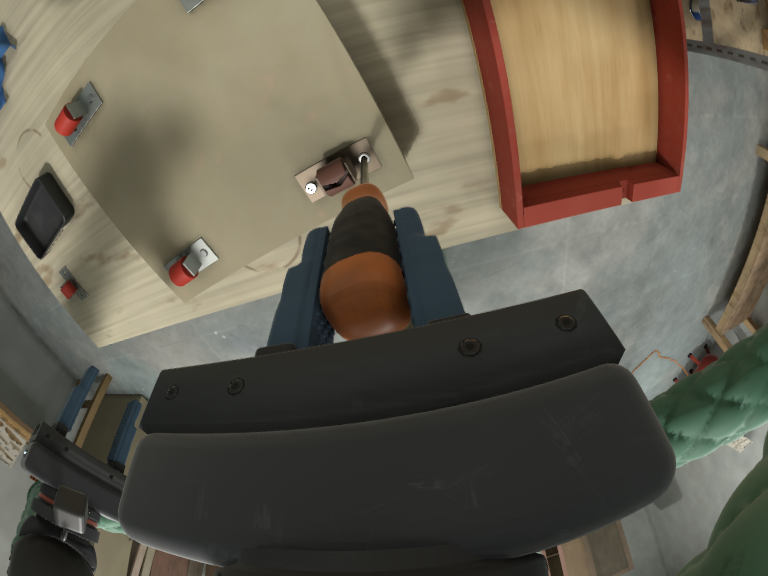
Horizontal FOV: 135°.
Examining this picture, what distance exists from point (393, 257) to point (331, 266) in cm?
2.1

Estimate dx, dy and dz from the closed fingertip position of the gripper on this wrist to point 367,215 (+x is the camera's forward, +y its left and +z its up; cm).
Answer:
(-1.9, -0.2, 0.5)

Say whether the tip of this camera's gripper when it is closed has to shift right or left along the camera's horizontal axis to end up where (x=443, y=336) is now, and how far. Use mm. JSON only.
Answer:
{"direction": "right", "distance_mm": 21}

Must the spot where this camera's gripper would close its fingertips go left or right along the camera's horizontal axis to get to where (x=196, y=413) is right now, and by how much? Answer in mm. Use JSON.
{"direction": "left", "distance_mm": 33}

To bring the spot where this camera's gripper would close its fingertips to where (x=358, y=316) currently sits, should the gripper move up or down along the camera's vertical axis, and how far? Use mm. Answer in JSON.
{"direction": "down", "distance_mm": 34}

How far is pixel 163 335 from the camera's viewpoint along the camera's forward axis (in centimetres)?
157.1

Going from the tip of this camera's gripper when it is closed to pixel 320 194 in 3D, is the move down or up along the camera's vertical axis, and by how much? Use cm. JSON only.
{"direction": "up", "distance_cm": 6.2}

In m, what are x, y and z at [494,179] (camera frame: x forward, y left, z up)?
(0.361, -0.133, 0.130)

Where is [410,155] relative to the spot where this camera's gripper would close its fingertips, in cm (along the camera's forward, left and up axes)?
(19.0, -3.8, 12.3)

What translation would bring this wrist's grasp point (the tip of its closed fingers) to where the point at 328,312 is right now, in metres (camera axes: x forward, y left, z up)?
(-0.045, 0.009, -0.033)

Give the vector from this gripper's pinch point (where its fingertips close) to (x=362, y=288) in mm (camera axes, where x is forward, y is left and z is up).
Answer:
(-50, -2, -25)

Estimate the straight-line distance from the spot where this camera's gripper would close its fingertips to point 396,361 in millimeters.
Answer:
98

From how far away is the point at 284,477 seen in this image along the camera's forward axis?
0.05m

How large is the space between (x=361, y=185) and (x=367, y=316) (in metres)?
0.09

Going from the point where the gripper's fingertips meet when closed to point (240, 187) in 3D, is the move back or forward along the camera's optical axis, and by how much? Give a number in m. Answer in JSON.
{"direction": "forward", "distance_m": 0.129}

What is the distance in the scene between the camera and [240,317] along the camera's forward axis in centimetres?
151.2

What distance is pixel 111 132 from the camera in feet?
0.72

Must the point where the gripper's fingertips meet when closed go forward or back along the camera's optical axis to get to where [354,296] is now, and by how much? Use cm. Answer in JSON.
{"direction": "back", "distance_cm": 5.0}

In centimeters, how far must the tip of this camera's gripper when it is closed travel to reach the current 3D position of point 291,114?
16.9
